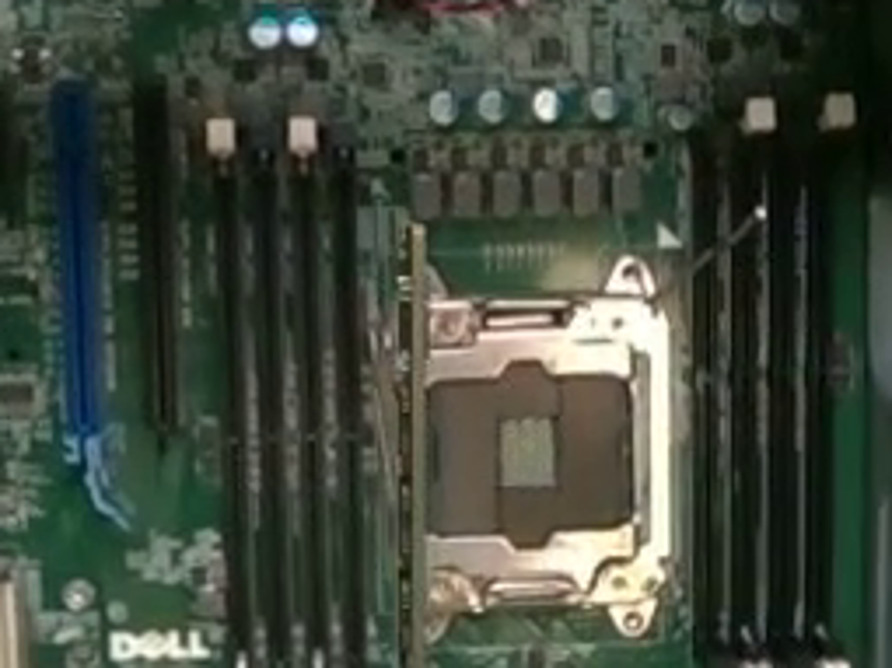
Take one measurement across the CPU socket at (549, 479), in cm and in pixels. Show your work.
True span ≈ 8.3 cm
Endpoints: (549, 299), (549, 606)
Apparent span = 606 - 299 = 307 px
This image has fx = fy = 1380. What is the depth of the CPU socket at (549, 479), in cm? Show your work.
Distance = focal length × true span / apparent span = 1380 × 8.3 / 307 = 37.3 cm
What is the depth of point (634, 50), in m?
0.361
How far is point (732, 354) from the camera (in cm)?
36.6
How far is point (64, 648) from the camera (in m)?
0.371
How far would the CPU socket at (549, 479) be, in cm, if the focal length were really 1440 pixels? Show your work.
Distance = focal length × true span / apparent span = 1440 × 8.3 / 307 = 38.9 cm
